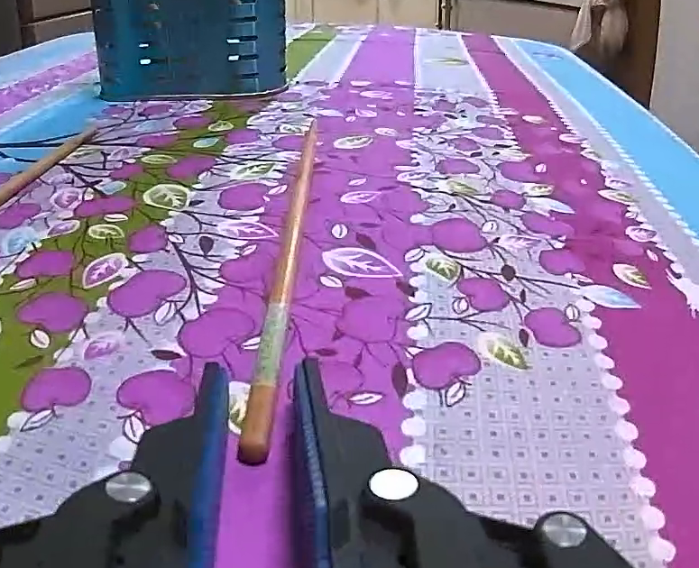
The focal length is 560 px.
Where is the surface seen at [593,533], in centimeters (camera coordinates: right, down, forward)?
(3.7, 3.6, 7.0)

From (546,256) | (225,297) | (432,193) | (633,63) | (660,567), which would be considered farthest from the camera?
(633,63)

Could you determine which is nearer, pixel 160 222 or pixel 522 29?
pixel 160 222

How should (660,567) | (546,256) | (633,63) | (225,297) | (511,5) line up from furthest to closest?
(511,5)
(633,63)
(546,256)
(225,297)
(660,567)

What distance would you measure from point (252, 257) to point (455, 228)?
3.11 inches

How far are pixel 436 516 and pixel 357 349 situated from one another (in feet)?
0.258

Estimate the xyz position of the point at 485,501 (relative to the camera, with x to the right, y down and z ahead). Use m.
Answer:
(0.030, 0.046, 0.110)

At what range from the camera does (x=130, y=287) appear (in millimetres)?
169

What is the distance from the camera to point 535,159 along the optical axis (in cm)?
28.2

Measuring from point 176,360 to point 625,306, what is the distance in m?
0.142

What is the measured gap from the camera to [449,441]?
0.408ft

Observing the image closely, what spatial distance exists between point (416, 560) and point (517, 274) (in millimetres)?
134

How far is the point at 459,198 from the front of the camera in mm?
234

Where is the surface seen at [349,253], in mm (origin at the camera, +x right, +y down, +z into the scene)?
(0, -10, 192)

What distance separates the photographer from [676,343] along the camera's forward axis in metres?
0.155

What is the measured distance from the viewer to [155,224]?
0.671 ft

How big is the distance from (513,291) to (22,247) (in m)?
0.180

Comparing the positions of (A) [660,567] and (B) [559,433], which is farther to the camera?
(B) [559,433]

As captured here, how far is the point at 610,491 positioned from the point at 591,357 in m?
0.048

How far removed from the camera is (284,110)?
340mm

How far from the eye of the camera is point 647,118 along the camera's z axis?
38.1 centimetres

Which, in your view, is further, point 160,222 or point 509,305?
point 160,222

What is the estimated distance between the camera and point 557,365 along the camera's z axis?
0.147 meters
